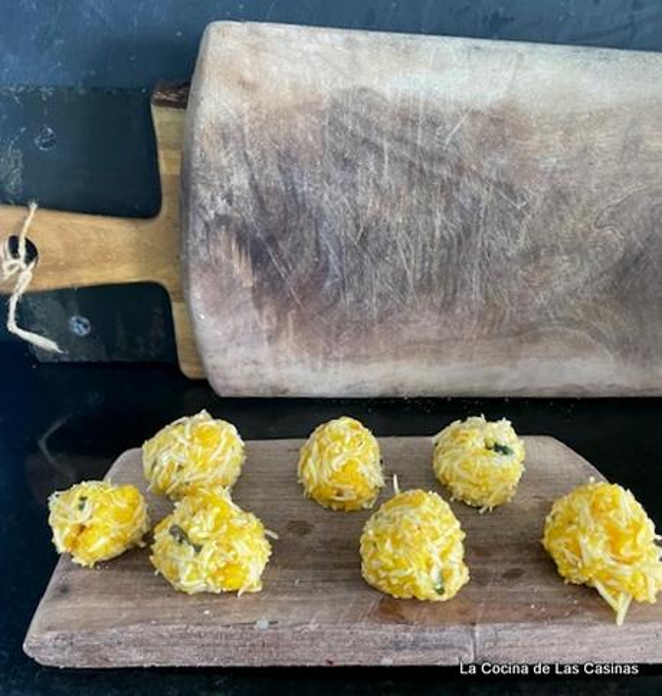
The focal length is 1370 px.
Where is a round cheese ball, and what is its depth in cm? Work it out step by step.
Pixel: (210, 545)
Edge pixels: (154, 534), (268, 558)
Apparent size = √((268 − 154)² + (558 − 534)²) = 116 px
True size ≈ 4.1 cm
Depth = focal length × true size / apparent size = 1370 × 4.1 / 116 = 48.4 cm
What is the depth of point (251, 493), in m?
0.539
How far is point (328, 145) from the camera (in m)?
0.573
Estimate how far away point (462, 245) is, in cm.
59.0
